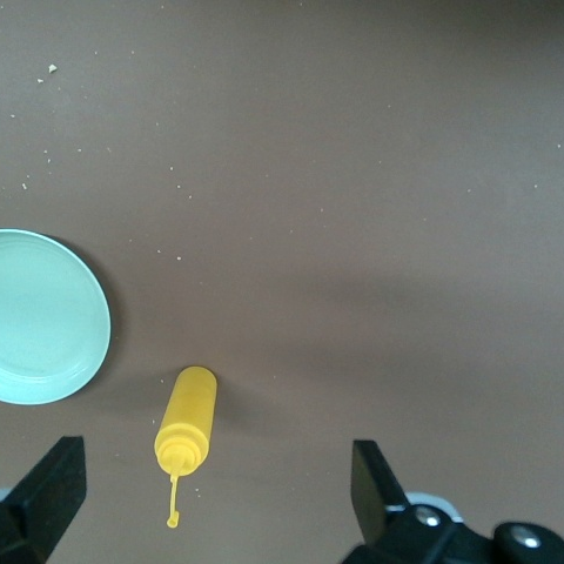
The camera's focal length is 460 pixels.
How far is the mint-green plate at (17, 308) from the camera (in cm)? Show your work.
True size ≈ 19.7 cm
Opposite edges: (17, 230), (17, 403)
Size in pixels = 403 - 230 = 173 px
Distance = focal length · true size / size in pixels = 460 · 19.7 / 173 = 52.4 cm
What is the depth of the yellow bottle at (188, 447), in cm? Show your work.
True size ≈ 4.9 cm
Opposite edges: (156, 436), (207, 454)
Size in pixels = √((207 - 156)² + (454 - 436)²) = 54 px
Distance = focal length · true size / size in pixels = 460 · 4.9 / 54 = 41.7 cm
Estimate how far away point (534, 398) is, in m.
0.547
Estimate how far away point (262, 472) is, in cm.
56.4
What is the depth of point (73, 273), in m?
0.494
